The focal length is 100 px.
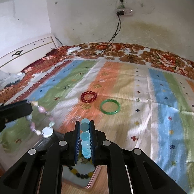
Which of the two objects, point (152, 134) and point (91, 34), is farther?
point (91, 34)

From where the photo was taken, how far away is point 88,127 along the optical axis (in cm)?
11.7

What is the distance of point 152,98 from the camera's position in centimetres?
38.0

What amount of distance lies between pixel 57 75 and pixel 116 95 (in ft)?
1.352

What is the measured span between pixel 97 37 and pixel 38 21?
0.807 m

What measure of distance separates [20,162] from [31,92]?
1.741 feet

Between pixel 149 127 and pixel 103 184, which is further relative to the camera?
pixel 149 127

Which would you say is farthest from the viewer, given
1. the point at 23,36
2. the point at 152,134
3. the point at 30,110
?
the point at 23,36

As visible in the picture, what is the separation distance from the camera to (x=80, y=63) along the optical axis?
74.2 centimetres

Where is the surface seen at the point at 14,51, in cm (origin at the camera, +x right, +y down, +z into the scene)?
(-82.5, -49.4, 67.5)

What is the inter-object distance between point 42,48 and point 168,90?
1.306 meters

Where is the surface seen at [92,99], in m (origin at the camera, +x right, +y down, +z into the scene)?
(-0.018, 0.010, 0.398)

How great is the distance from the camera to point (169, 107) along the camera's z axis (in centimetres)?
32.7

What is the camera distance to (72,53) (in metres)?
0.953

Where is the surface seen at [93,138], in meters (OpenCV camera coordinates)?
(-0.003, 0.037, 0.084)

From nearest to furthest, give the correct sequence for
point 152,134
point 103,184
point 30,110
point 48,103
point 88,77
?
point 30,110, point 103,184, point 152,134, point 48,103, point 88,77

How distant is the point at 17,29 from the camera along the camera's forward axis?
621mm

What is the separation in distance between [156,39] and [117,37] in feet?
1.369

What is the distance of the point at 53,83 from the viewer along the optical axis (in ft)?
1.689

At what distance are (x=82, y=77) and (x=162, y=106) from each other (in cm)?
43.3

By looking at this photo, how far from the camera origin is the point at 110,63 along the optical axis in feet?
2.242

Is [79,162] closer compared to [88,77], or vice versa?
[79,162]

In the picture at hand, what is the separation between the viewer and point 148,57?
77.3 cm
